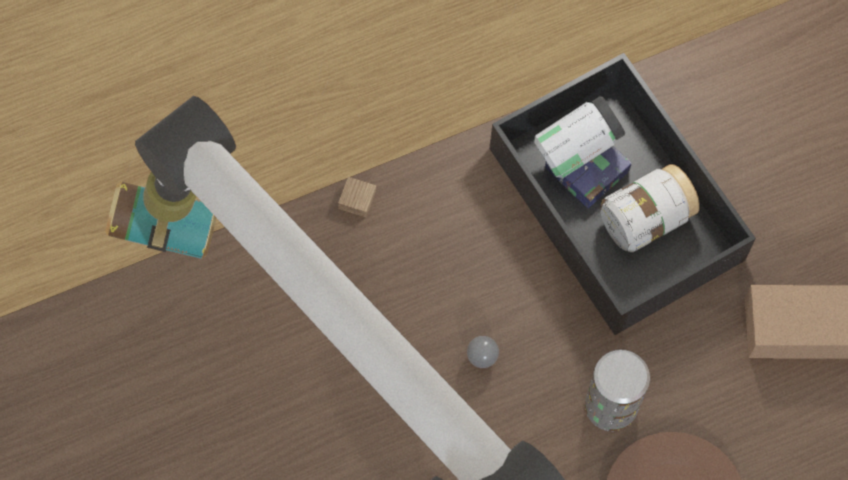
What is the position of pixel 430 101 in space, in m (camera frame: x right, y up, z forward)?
(0.011, 0.237, 3.393)

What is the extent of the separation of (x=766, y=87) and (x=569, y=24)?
0.865 meters

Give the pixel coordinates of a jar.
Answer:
[649,208]

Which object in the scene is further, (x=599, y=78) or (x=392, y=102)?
(x=392, y=102)

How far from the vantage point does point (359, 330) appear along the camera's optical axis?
195.5cm

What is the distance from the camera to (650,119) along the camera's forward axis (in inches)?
101.49

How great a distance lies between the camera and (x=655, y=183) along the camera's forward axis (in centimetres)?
249.0

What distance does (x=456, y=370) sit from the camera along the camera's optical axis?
247.2 centimetres

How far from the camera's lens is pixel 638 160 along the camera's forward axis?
2584 mm

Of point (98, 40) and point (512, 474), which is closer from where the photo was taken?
point (512, 474)

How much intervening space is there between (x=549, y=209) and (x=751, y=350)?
30.6 cm

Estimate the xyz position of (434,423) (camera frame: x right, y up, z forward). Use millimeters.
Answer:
(10, -176, 1903)

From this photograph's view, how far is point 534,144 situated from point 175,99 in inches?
38.69

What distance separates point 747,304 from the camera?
2.496 meters

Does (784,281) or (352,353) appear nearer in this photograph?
(352,353)

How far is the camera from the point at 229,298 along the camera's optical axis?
250.1 cm

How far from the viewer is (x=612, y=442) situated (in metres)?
2.441

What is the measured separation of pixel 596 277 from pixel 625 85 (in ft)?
0.976
